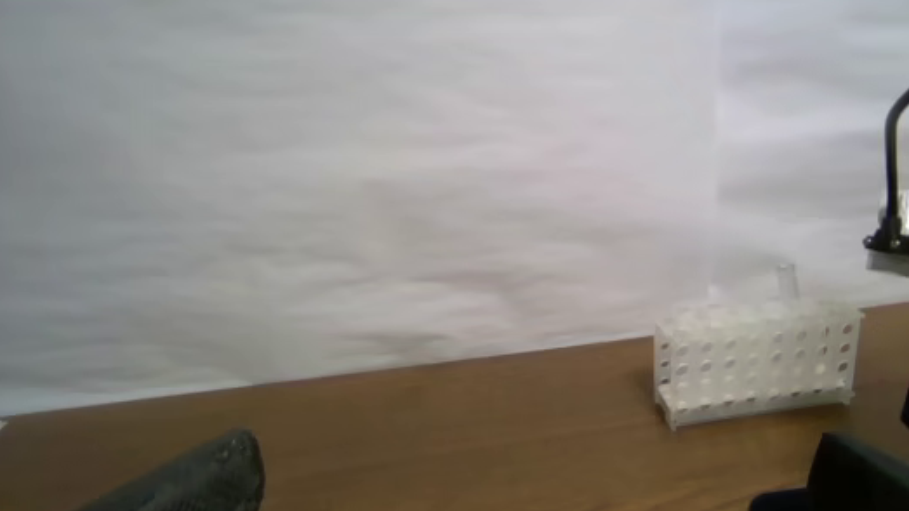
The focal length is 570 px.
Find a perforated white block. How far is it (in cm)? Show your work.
Position in the image: (762, 358)
Endpoints: (654, 372), (858, 341)
Apparent size = √((858 - 654)² + (372 - 341)²) = 206 px
Real size ≈ 18.8 cm
Distance from the camera = focal length × real size / apparent size = 570 × 18.8 / 206 = 52.0 cm
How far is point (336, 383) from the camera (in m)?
0.65
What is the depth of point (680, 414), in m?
0.52
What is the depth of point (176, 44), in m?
0.53
